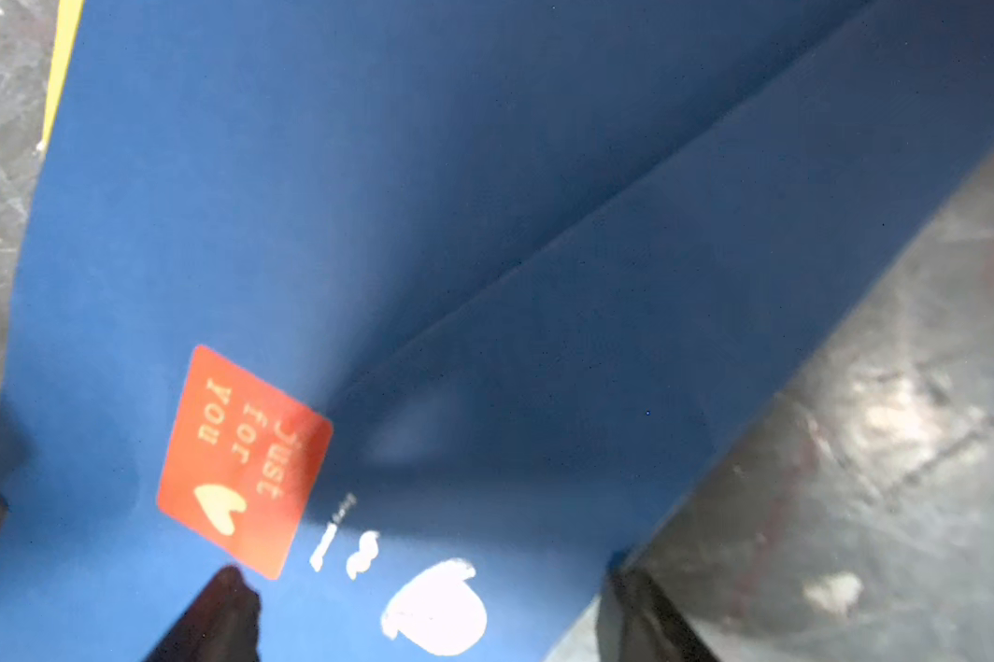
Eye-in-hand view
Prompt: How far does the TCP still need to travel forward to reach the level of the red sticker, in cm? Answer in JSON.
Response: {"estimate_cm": 2.2}

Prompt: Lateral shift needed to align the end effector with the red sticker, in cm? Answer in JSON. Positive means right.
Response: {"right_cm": -3.6}

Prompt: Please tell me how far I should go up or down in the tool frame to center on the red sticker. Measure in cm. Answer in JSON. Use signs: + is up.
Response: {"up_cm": 0.3}

